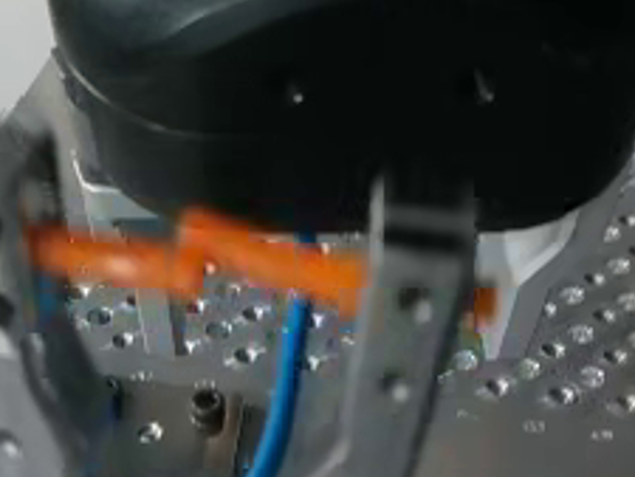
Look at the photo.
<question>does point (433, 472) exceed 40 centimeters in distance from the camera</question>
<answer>Nope</answer>
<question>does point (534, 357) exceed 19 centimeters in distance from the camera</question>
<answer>Yep</answer>
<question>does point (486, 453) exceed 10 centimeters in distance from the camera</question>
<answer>Yep</answer>
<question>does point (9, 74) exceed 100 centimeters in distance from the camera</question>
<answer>Yep</answer>
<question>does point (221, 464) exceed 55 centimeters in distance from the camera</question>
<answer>Nope</answer>
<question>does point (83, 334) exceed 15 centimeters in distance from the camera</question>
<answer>Yep</answer>
